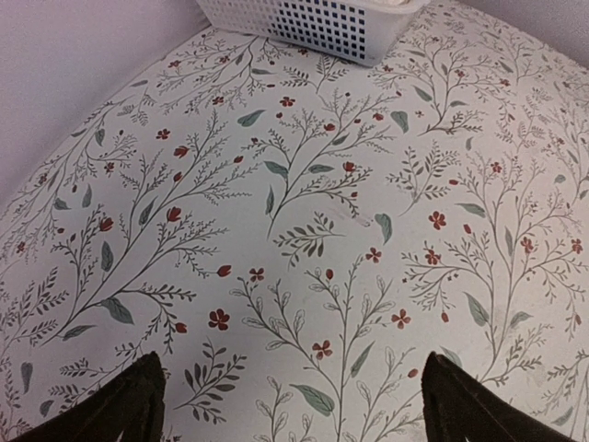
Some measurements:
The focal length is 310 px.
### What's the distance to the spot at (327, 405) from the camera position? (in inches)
around 7.5in

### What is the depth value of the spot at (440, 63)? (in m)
around 0.364m

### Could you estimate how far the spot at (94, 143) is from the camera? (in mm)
around 326mm

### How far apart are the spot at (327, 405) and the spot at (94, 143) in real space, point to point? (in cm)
around 37.1cm

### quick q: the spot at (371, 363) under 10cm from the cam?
no

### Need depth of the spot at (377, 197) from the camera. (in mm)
around 267mm

